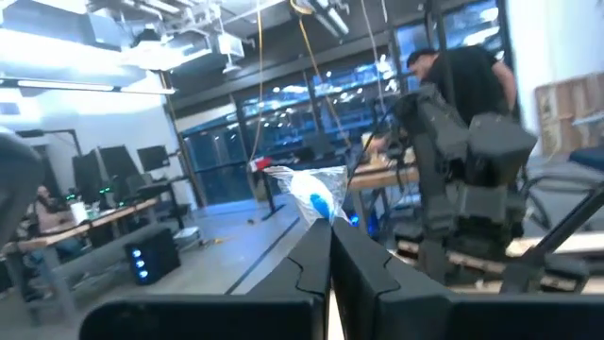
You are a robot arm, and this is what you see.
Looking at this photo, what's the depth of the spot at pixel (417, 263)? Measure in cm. approx. 38.2 cm
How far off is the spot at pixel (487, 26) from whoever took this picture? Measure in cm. approx. 379.7 cm
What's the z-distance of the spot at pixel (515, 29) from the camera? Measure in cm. approx. 370.1 cm
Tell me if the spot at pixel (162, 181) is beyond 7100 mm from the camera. no
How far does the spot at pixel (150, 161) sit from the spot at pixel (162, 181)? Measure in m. approx. 0.337 m
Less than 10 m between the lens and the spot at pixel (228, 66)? yes
